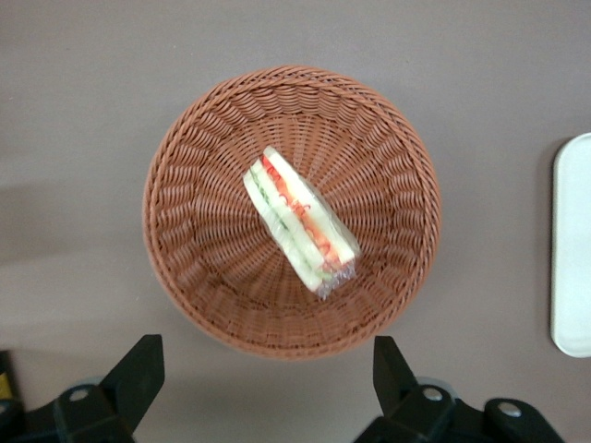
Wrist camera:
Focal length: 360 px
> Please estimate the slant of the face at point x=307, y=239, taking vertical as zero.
About 49°
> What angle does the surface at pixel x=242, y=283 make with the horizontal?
About 6°
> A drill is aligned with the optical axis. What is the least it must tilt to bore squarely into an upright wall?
About 79°
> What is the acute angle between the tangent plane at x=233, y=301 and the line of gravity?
About 35°
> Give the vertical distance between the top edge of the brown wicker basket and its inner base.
About 4.5 cm
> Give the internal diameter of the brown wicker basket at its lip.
About 27.3 cm
